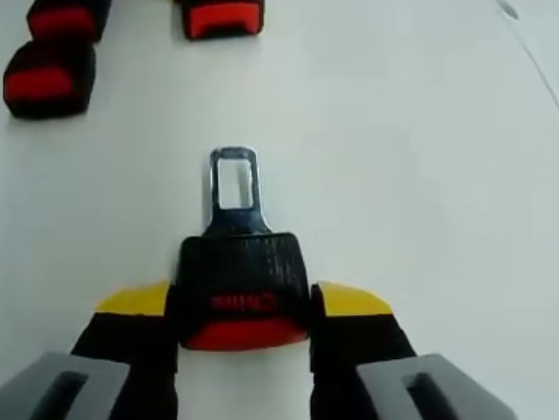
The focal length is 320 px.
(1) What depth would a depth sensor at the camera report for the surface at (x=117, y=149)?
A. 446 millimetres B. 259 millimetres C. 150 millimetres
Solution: C
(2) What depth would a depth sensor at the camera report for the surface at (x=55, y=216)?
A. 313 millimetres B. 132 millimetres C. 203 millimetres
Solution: B
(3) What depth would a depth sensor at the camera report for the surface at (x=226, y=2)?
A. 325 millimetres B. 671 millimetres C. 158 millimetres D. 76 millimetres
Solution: C
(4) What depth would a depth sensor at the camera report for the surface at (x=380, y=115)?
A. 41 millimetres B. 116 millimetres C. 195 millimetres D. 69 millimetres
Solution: C
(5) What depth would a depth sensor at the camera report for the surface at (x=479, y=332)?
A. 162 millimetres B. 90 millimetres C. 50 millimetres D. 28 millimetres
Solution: A
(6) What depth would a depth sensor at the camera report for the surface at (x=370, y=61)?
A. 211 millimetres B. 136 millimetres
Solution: A
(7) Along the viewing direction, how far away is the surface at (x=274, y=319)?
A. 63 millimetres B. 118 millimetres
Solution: B
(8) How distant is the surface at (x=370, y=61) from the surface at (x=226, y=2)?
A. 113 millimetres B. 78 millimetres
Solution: A
